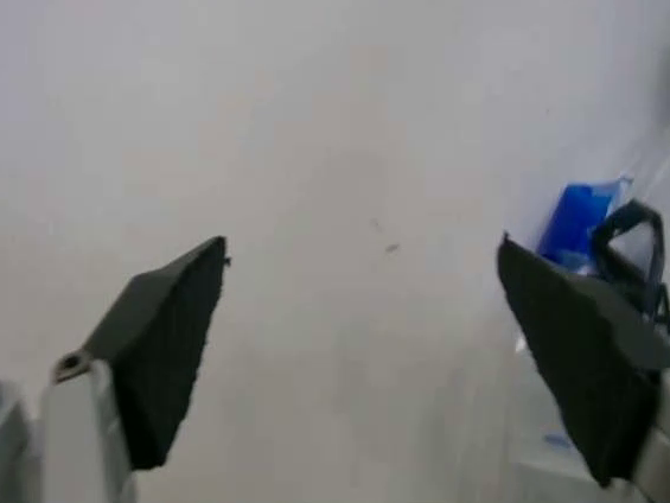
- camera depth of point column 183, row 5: 27.3 centimeters
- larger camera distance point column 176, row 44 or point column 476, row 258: point column 476, row 258
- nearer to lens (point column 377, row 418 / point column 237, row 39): point column 237, row 39
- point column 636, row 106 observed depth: 30.7 centimeters
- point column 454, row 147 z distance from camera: 30.5 centimeters
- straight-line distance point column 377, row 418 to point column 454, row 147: 18.4 centimeters
